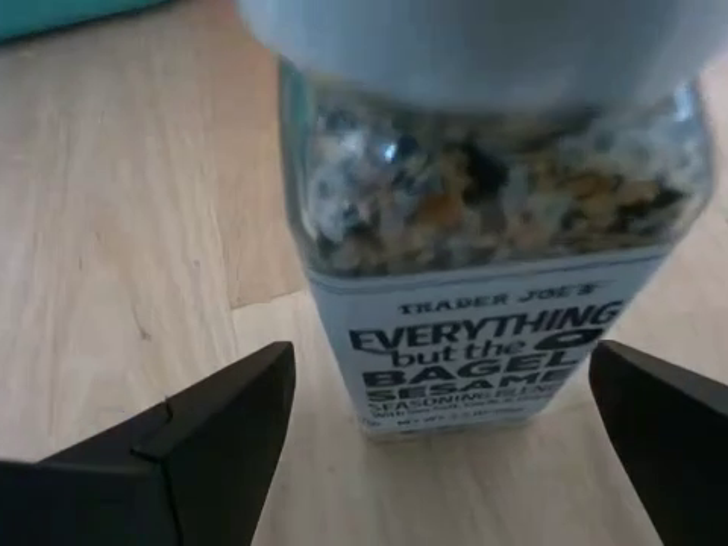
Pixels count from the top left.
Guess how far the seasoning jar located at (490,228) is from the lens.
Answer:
Around 5.0 centimetres.
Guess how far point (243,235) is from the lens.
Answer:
Around 14.6 centimetres.
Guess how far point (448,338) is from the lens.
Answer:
Around 6.7 centimetres.
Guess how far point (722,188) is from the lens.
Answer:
Around 14.0 centimetres.
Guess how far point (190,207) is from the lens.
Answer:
Around 15.4 centimetres.
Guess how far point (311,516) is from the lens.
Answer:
Around 10.5 centimetres.
